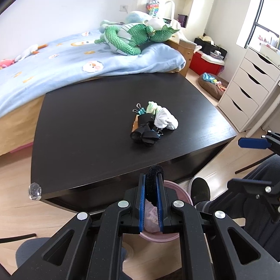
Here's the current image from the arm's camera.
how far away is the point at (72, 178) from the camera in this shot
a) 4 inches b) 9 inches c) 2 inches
b)
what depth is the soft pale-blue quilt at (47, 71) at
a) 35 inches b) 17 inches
b)
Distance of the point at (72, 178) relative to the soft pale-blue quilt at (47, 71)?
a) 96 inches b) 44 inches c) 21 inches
c)
